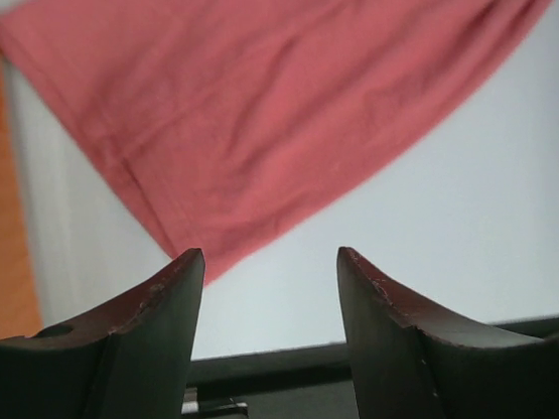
Could you check if pixel 241,38 is closer to the camera than 400 mm? Yes.
I want to know how far pixel 178,80 is from pixel 299,279. [millimetres] 186 mm.
How long would a straight line from pixel 508,78 to pixel 11,217 be? [millimetres] 405 mm.
Determine the additional camera distance of pixel 178,80 over pixel 424,309. [millimetres] 200 mm.
please estimate depth for pixel 202,237
[millimetres] 310 mm.
Checking: how far is pixel 11,217 from my camera right now? [millimetres] 262 mm.
Report the depth value at pixel 508,78. [millimetres] 340 mm.
